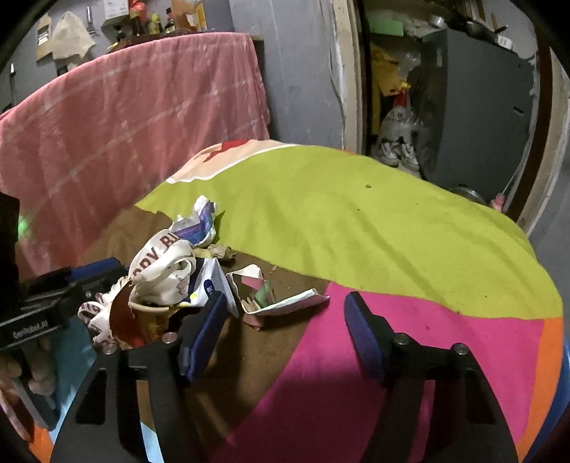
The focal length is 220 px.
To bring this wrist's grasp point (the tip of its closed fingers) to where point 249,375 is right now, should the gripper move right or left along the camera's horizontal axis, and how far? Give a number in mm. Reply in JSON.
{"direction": "left", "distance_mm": 19}

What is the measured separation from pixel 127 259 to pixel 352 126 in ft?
1.972

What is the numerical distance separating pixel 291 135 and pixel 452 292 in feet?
2.080

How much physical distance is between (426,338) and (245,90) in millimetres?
540

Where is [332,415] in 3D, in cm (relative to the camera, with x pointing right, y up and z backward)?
(2.4, -8.5, -7.7)

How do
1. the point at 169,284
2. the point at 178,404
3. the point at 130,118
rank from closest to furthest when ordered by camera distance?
the point at 178,404 < the point at 169,284 < the point at 130,118

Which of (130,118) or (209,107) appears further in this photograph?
(209,107)

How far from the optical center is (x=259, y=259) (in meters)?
0.158

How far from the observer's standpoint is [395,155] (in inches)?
44.97

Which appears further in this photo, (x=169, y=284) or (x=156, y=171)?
(x=156, y=171)

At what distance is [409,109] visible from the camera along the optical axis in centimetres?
104.2

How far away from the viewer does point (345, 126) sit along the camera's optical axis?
1.784ft

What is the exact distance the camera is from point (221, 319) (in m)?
0.099

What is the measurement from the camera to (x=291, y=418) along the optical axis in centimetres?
8.0

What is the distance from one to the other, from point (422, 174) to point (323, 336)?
48.12 inches

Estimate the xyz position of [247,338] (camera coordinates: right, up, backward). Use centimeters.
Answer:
(-2.0, -5.8, -11.6)

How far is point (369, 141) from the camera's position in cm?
124.1

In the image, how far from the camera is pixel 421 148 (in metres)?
1.006

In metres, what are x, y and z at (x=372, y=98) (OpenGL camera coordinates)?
(0.561, 0.874, -1.087)

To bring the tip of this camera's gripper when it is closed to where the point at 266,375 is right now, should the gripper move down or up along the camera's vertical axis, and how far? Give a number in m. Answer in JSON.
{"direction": "down", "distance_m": 0.036}

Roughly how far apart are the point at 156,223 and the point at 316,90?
0.531 metres

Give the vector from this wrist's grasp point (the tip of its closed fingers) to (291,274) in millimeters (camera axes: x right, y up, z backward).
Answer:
(5, 12, -15)

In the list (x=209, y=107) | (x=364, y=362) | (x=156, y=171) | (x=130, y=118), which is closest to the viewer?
(x=364, y=362)

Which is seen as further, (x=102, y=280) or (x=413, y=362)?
(x=102, y=280)

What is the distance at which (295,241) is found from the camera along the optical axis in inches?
6.38

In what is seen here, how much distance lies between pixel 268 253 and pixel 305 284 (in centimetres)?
3.9

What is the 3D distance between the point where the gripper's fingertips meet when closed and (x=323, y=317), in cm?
2.6
